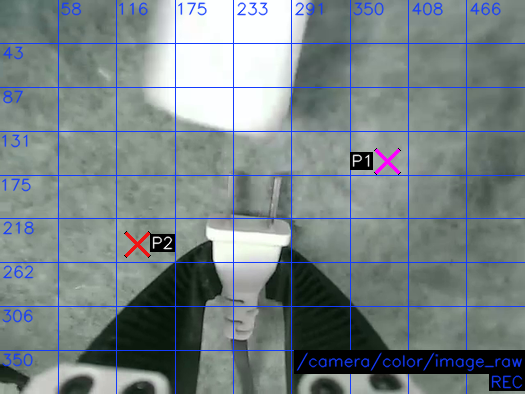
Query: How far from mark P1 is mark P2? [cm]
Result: 8
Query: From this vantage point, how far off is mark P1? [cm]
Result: 11
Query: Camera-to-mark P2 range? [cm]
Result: 13
